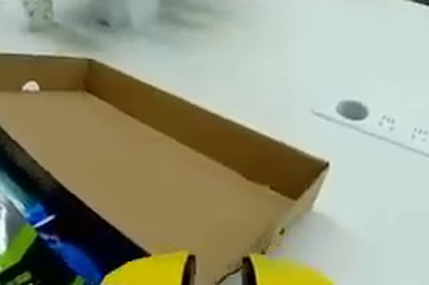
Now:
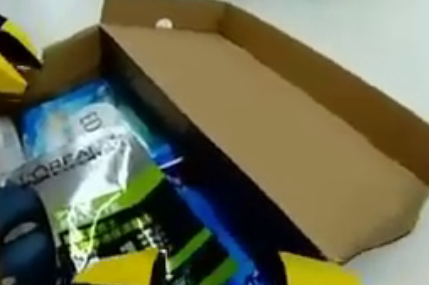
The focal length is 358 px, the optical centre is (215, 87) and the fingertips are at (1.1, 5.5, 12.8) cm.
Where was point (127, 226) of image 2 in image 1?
[11, 284]
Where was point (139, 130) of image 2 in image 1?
[14, 193]
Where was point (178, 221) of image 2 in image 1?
[55, 275]
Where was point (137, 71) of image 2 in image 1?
[6, 136]
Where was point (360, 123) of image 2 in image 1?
[225, 158]
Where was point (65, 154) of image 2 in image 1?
out of view
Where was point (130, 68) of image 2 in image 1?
[1, 133]
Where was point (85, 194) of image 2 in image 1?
out of view
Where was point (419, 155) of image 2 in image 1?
[287, 178]
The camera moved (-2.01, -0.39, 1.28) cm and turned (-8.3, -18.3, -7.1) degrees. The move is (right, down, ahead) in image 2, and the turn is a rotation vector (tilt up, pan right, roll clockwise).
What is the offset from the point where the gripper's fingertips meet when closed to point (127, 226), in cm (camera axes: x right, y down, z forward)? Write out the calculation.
In image 1: (11, 284)
Lens distortion: too large to triangulate
Estimated depth ≈ 18.2 cm
Right of the camera ≈ -4.8 cm
Down from the camera ≈ 7.7 cm
From the fingertips = (right, down, depth) - fingertips = (-4.8, 7.7, 18.2) - (1.1, 5.5, 12.8) = (-5.9, 2.2, 5.4) cm
Between the fingers? no
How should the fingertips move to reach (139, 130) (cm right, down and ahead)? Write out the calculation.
In image 1: (14, 193)
Lens distortion: too large to triangulate
Estimated depth ≈ 27.5 cm
Right of the camera = (x - centre x) · depth / focal length = (139 - 215) · 27.5 / 358 = -5.8 cm
Down from the camera = (y - centre y) · depth / focal length = (130 - 87) · 27.5 / 358 = 3.3 cm
From the fingertips = (right, down, depth) - fingertips = (-5.8, 3.3, 27.5) - (1.1, 5.5, 12.8) = (-6.9, -2.2, 14.7) cm
Between the fingers? no
